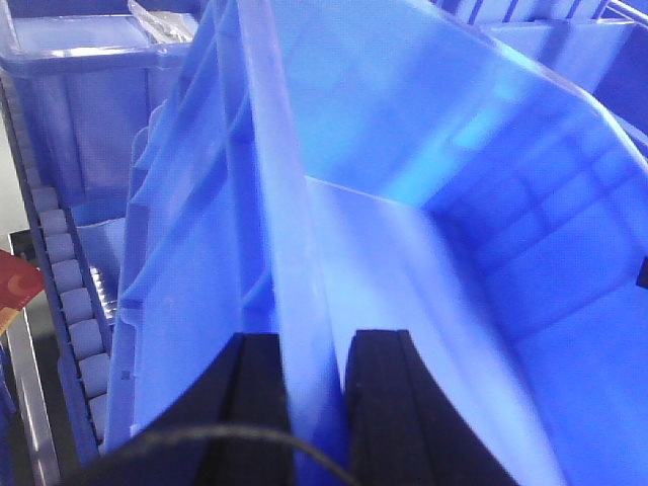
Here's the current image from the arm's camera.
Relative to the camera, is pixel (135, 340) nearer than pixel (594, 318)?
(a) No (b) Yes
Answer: (b) Yes
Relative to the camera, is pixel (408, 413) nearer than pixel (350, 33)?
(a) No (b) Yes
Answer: (b) Yes
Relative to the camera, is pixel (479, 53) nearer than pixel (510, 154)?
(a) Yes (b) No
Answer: (a) Yes
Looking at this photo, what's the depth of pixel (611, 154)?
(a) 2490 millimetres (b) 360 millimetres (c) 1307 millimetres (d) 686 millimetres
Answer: (b) 360 millimetres
